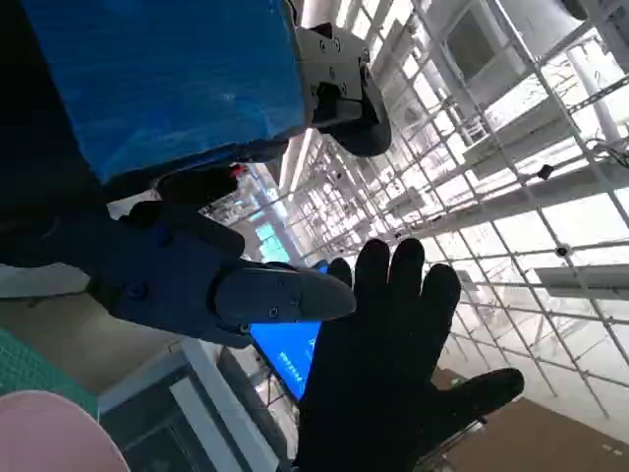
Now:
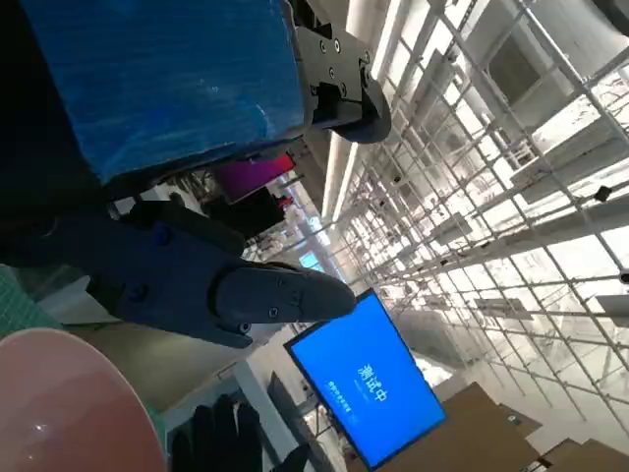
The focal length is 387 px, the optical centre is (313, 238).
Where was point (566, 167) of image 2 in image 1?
[514, 145]
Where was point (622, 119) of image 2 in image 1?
[567, 101]
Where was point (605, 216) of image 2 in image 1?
[547, 193]
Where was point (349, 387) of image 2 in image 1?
[300, 358]
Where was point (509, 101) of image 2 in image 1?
[465, 77]
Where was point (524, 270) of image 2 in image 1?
[472, 244]
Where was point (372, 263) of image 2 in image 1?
[329, 235]
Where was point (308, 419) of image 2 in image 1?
[259, 389]
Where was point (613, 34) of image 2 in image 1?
[563, 15]
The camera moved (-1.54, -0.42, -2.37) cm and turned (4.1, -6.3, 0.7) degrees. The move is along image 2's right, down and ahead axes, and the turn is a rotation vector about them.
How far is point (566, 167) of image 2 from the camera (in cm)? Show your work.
Match in image 1: (514, 145)
Lens distortion: small
Corrected for the turn = (514, 145) rotated by (-4.1, 6.3, -0.7) degrees = (567, 166)
Shift in x = 567 - 566 = 1 px, too small to triangulate
Estimated depth ≈ 278.5 cm
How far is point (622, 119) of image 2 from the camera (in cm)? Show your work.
Match in image 1: (567, 101)
Lens distortion: small
Corrected for the turn = (567, 101) rotated by (-4.1, 6.3, -0.7) degrees = (624, 118)
Shift in x = 624 - 622 = 2 px, too small to triangulate
Estimated depth ≈ 225.9 cm
